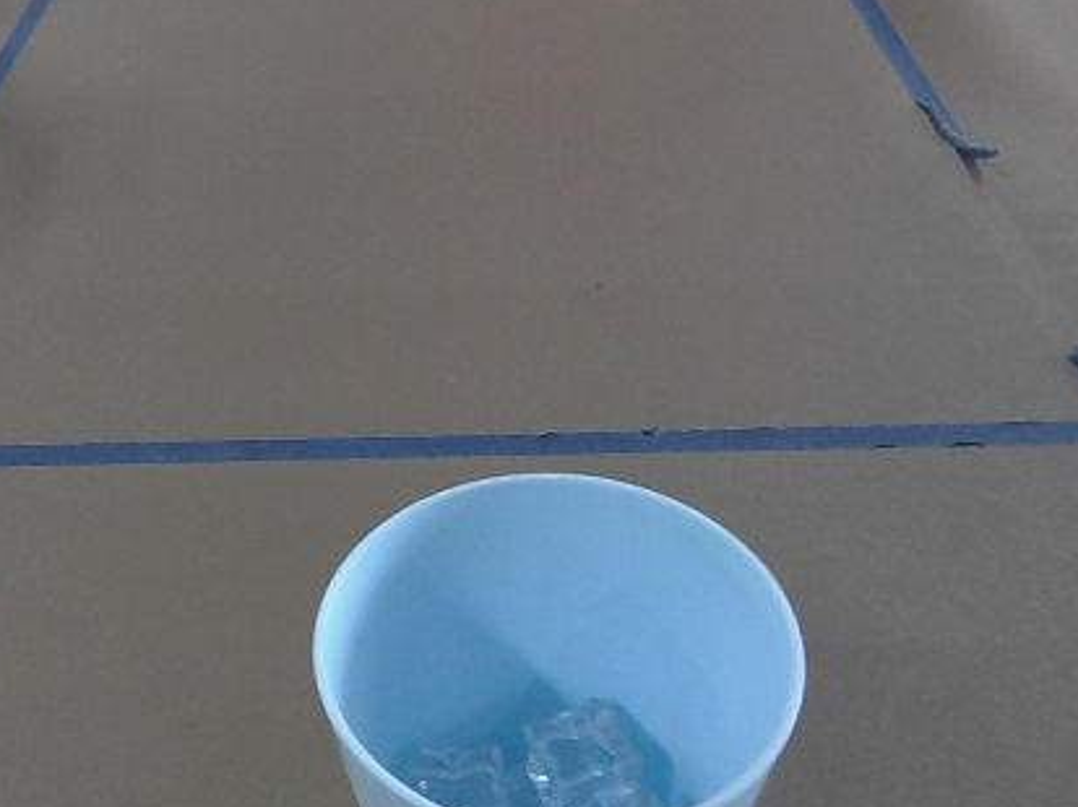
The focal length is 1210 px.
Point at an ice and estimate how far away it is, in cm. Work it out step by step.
Location: (589, 771)
Edges: (537, 791), (645, 751)
Span in the image = sqrt((645 - 537)**2 + (791 - 751)**2) = 115 px
True span ~ 2.2 cm
Distance = focal length * true span / span in the image = 1210 * 2.2 / 115 = 23.1 cm
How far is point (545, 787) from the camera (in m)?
0.235
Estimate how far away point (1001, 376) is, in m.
0.365
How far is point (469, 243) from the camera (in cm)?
43.3
